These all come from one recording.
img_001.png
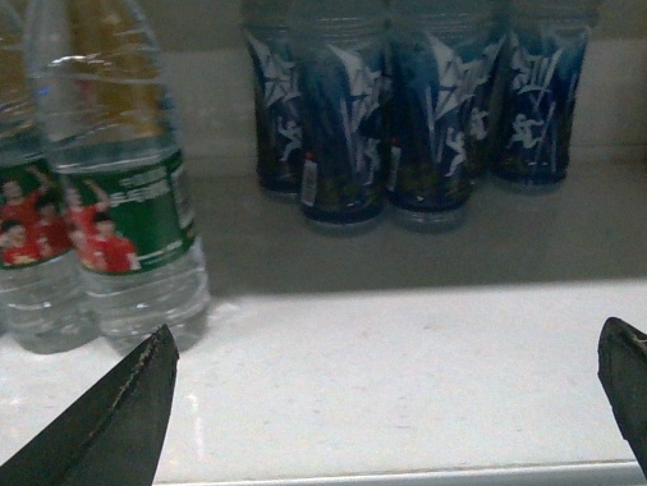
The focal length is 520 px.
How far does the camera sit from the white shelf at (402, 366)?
From the lens, the white shelf at (402, 366) is about 0.283m away.

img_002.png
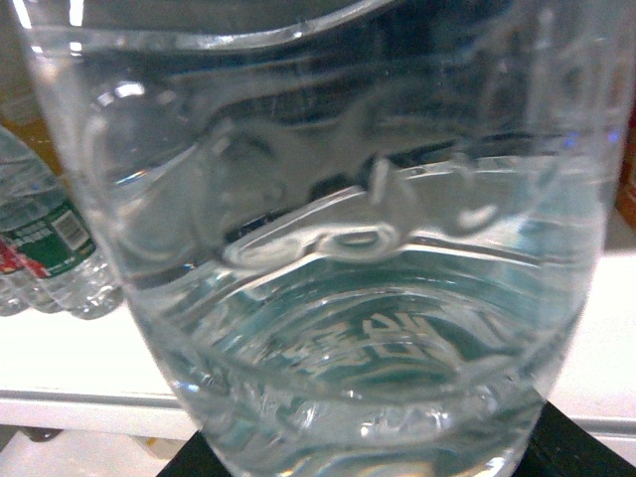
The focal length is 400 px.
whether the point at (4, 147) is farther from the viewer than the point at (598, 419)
yes

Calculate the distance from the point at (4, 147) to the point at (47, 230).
The estimated distance from the point at (47, 230) to the point at (4, 147) is 0.068m.

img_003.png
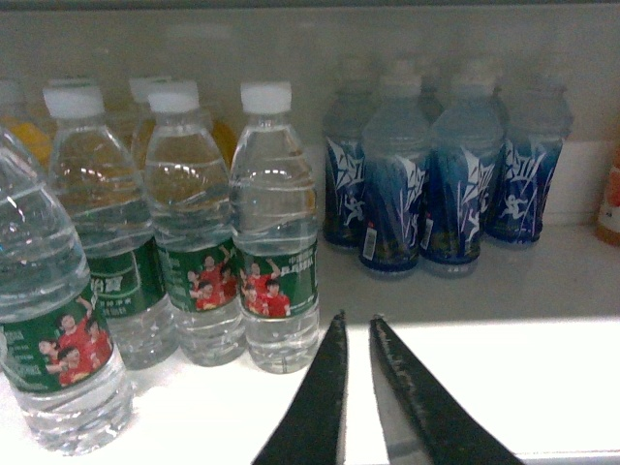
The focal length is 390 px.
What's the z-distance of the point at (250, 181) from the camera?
The estimated depth of the point at (250, 181) from the camera is 0.253m.

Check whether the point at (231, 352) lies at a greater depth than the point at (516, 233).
no

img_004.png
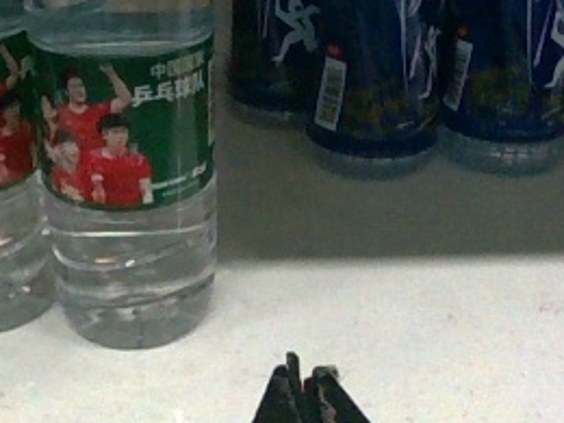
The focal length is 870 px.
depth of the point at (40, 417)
The estimated depth of the point at (40, 417) from the camera is 0.290m.

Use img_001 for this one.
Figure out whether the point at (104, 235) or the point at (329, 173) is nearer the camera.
The nearer to the camera, of the point at (329, 173) and the point at (104, 235), is the point at (104, 235).

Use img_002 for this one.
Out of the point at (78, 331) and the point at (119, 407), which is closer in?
Weighing the point at (78, 331) against the point at (119, 407) for camera distance, the nearer is the point at (119, 407).

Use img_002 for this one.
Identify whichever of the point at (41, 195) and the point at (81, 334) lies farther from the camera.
Between the point at (41, 195) and the point at (81, 334), the more distant from the lens is the point at (81, 334).

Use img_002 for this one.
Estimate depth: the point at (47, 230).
The photo places the point at (47, 230) at a depth of 0.318m.

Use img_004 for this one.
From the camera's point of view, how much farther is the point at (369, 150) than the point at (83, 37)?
The extra depth of the point at (369, 150) over the point at (83, 37) is 0.179m.

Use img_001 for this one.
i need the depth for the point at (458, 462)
The point at (458, 462) has a depth from the camera of 0.230m.

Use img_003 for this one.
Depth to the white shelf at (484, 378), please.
Along the camera's viewing axis, the white shelf at (484, 378) is 0.315m out.

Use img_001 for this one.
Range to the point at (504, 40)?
The z-distance from the camera to the point at (504, 40) is 0.408m.

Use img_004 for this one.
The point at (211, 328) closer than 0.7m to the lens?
yes

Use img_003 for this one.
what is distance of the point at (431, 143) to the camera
From the lens, the point at (431, 143) is about 0.395m away.

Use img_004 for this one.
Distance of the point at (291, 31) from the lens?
Relative to the camera, the point at (291, 31) sits at a depth of 0.471m.

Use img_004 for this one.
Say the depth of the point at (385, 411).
The depth at the point at (385, 411) is 0.301m.

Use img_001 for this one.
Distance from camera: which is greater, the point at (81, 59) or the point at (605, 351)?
Between the point at (81, 59) and the point at (605, 351), the one lying at greater depth is the point at (81, 59).

